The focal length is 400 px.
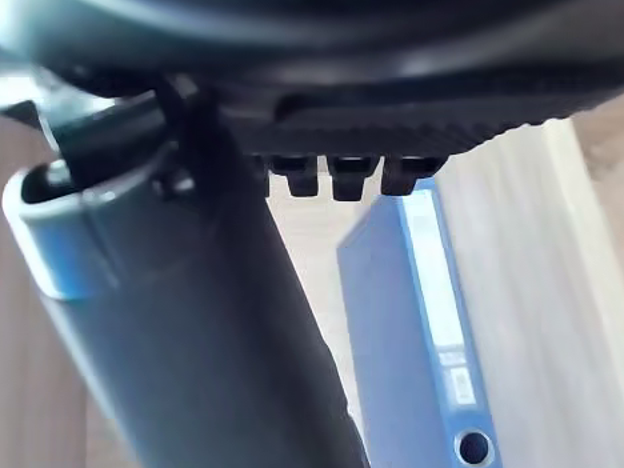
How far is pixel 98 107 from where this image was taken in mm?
47

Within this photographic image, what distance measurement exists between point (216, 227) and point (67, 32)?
0.027 meters

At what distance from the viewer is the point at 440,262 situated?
0.286m

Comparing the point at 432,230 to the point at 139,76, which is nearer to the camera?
the point at 139,76

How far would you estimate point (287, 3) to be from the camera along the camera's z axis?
41 millimetres

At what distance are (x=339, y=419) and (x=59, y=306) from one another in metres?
0.049

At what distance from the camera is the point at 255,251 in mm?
57

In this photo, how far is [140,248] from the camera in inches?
1.87

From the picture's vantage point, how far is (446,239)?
0.289m

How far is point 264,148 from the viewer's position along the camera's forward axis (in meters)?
0.070

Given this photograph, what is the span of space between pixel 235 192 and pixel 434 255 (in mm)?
253

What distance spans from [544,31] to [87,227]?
0.056 m

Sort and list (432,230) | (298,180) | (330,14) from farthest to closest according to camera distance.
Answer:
(432,230)
(298,180)
(330,14)

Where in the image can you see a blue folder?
(418, 347)

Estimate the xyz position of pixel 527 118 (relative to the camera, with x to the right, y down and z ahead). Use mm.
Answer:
(31, -17, 60)

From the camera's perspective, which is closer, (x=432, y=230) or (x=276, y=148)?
(x=276, y=148)

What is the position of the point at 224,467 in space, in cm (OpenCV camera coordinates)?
(-1.3, 3.5, 6.1)

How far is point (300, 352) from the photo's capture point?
6.3 centimetres
